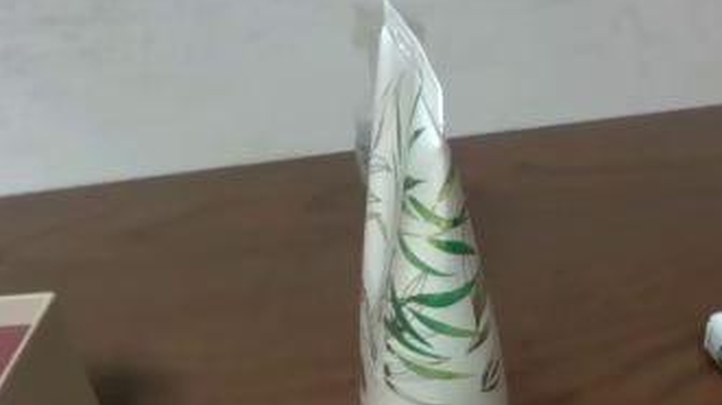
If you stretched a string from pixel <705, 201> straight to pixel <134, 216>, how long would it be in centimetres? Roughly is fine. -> 42
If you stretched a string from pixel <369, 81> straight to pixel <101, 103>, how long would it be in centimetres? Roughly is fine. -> 22
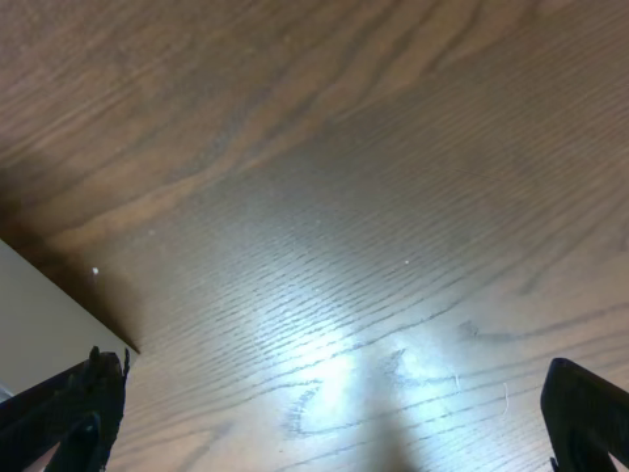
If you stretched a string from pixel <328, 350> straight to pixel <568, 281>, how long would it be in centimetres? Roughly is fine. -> 19
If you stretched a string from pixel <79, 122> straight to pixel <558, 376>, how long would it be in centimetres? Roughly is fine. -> 31
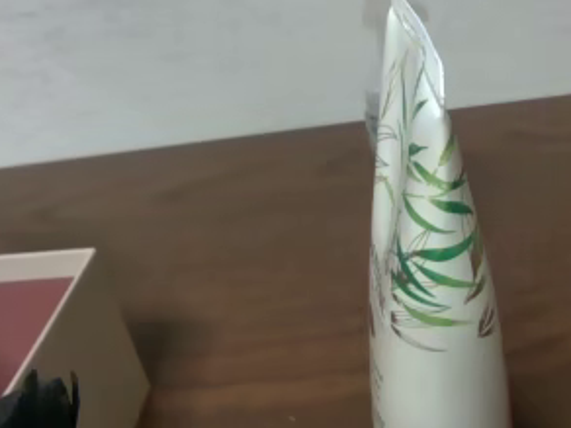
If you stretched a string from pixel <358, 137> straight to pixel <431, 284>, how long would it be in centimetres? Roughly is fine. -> 42
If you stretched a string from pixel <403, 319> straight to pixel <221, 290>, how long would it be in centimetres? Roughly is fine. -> 26
